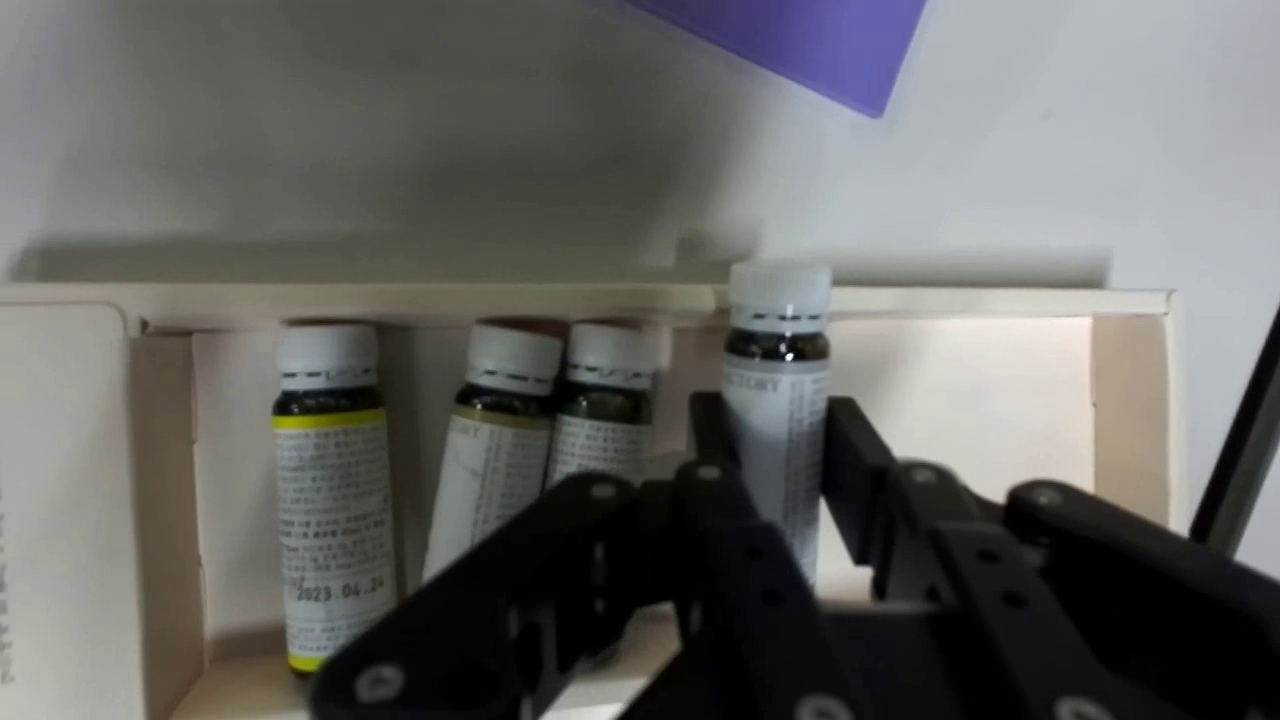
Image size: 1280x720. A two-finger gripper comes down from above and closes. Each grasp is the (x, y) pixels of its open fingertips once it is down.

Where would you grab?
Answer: [[993, 366], [1055, 245]]

